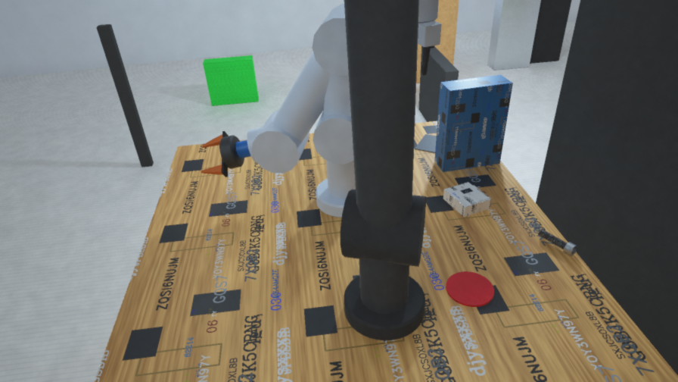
the box at <467, 198> range from camera: 108.0 centimetres
farther of pixel <10, 343> and the bolt at <559, 242>: Pixel <10, 343>
measured depth of the coaster at <470, 289>: 88.0 centimetres
pixel <82, 187> depth estimate: 246.9 centimetres
front-most of pixel <514, 135>, pixel <645, 23>: Pixel <645, 23>
pixel <363, 124> z-depth: 59.6 centimetres
pixel <57, 231> depth value: 215.7 centimetres
depth of pixel <352, 233>: 70.7 centimetres
